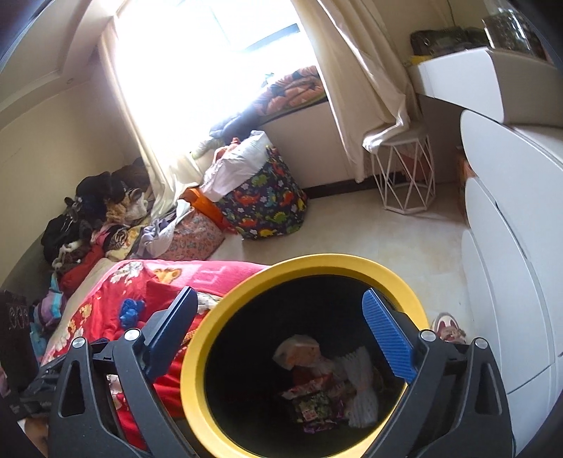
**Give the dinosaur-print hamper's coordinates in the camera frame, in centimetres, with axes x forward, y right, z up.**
[121.9, -6.5, 14.4]

